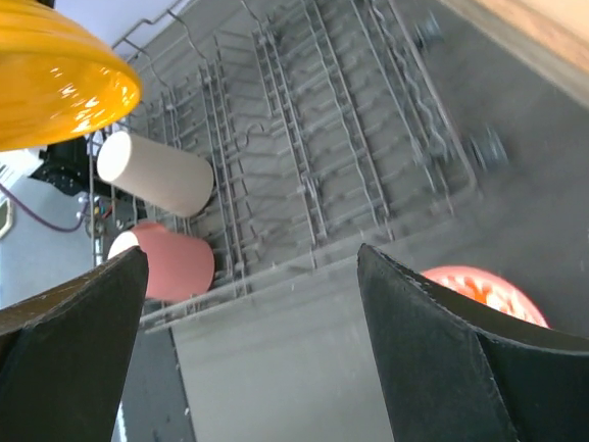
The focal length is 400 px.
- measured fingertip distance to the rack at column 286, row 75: 40.9cm
